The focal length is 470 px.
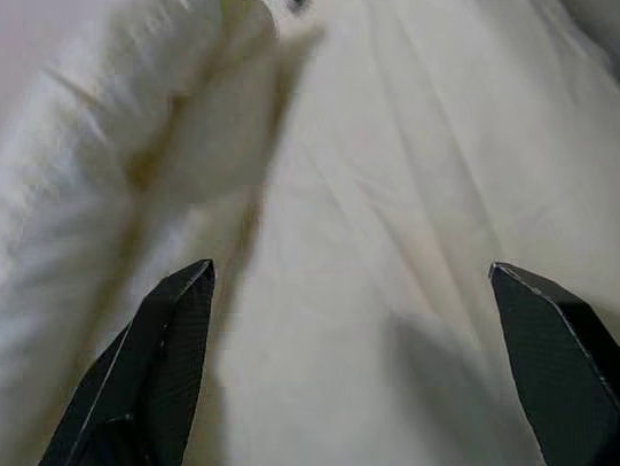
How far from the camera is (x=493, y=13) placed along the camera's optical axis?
182mm

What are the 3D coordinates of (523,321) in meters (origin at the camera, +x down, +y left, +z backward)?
(0.018, -0.045, -0.097)

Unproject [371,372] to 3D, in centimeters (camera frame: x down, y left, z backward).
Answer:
(4.6, -2.1, -15.6)

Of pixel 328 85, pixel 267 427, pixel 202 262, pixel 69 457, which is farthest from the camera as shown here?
pixel 328 85

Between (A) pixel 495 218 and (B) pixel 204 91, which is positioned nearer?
(A) pixel 495 218

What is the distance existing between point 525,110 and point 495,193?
3.1 centimetres

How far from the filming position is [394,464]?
0.138m

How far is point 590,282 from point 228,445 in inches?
5.40

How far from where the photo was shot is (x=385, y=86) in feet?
0.698

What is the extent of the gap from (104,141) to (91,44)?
0.040m

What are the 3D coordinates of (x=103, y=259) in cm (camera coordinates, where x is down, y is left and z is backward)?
(1.1, 8.5, -19.3)

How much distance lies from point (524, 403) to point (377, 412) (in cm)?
6.2

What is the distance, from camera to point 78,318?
0.185m

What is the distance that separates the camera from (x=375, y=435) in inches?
5.72

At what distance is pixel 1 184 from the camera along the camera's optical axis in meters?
0.178

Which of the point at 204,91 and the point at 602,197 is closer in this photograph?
the point at 602,197

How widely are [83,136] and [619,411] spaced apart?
18.7cm

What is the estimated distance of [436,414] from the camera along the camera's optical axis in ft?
0.451

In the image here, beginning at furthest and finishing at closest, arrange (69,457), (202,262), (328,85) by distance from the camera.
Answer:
(328,85) > (202,262) > (69,457)

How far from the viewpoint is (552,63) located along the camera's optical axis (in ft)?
0.537

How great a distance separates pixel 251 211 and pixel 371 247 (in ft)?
0.243

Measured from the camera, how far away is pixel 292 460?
6.38 inches
